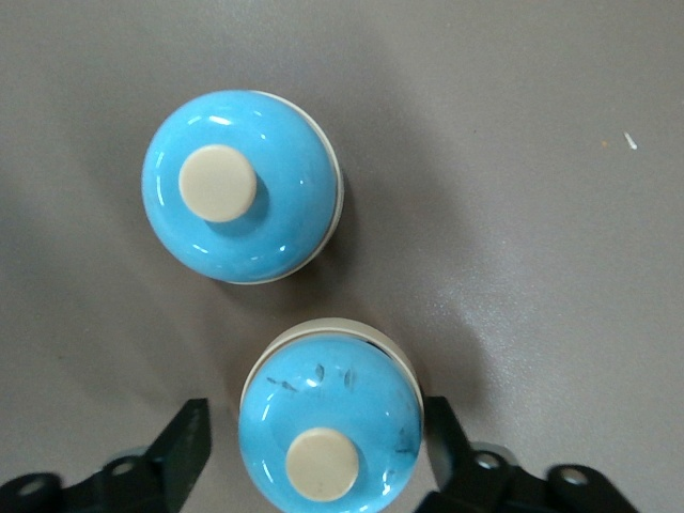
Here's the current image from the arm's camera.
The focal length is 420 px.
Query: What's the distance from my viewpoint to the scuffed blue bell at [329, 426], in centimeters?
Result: Around 11.1 centimeters
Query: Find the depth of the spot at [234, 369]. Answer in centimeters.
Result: Around 15.2 centimeters
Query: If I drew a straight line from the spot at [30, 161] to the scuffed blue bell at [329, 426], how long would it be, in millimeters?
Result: Around 144 millimeters
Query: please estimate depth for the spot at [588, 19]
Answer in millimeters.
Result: Around 136 millimeters
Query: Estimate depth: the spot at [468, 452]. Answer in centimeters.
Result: Around 11.4 centimeters
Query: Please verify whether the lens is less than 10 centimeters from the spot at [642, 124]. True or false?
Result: False
